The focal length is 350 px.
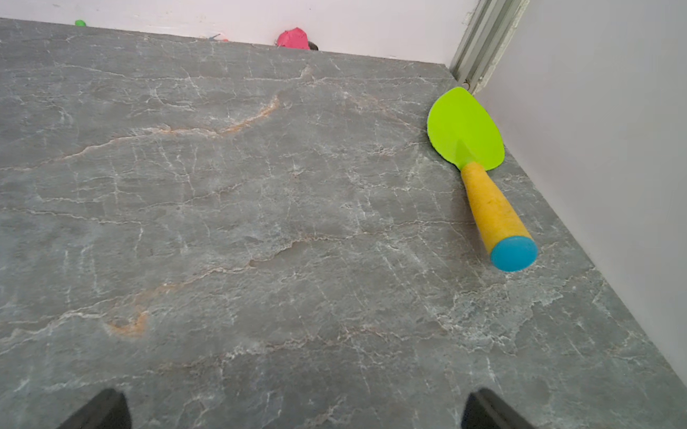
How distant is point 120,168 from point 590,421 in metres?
0.306

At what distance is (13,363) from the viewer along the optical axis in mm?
137

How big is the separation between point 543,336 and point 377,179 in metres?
0.141

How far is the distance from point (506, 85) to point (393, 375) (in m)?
0.371

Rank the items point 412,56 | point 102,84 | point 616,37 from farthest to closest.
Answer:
point 412,56 → point 616,37 → point 102,84

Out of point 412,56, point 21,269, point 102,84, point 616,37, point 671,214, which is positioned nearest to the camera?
point 21,269

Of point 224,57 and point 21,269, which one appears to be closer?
point 21,269

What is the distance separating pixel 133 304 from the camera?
0.169 m

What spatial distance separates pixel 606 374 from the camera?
0.226 metres

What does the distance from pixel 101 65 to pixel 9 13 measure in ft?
0.439

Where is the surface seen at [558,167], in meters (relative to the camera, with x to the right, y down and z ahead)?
(0.203, -0.042, 0.377)

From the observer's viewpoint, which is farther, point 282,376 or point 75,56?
point 75,56

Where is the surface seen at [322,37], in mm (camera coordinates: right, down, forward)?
(-27, -193, 412)

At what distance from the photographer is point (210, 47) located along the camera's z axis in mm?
353

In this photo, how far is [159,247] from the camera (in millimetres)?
193

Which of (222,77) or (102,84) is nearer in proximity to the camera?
(102,84)

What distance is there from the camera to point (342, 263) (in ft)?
0.730

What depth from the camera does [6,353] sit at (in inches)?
5.44

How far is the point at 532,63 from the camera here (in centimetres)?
41.4

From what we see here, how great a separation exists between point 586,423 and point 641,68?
0.887ft

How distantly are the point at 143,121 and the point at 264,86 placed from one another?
0.119 metres

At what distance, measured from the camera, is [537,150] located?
0.401 meters

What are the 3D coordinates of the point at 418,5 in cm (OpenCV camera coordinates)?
(8.0, -21.9, 41.2)
